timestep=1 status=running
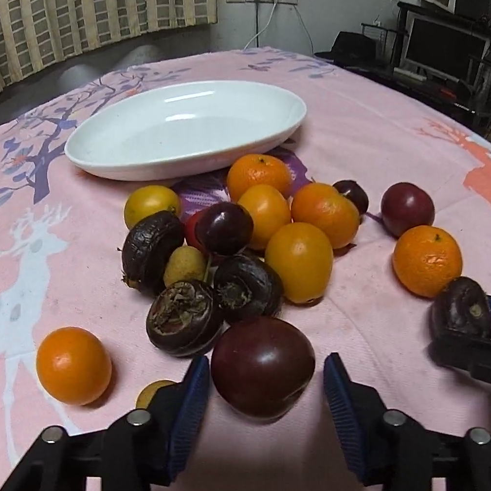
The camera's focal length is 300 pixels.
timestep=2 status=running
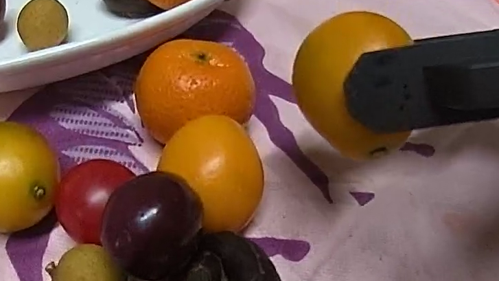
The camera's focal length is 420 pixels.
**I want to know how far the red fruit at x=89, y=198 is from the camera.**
about 4.7in

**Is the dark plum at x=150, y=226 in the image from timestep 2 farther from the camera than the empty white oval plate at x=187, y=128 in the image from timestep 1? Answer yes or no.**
no

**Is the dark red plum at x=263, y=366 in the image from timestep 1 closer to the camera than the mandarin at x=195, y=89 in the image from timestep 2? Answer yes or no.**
yes

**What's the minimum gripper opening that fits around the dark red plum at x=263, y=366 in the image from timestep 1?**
about 1.5in

